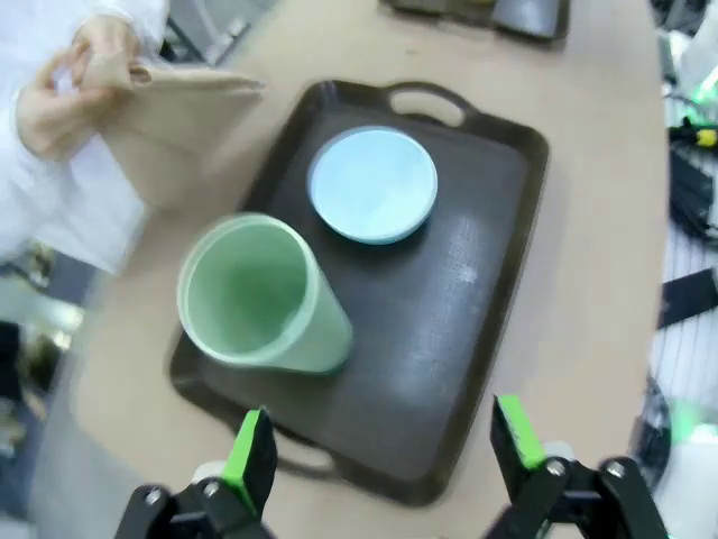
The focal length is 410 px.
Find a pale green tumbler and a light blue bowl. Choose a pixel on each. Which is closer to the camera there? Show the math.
Pale green tumbler: pixel (258, 303), depth ≈ 32.6 cm
Light blue bowl: pixel (373, 176), depth ≈ 36.3 cm
Depths: 32.6 < 36.3
Closer: pale green tumbler
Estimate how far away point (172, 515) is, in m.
0.083
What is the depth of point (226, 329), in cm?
27.2
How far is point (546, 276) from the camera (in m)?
0.366
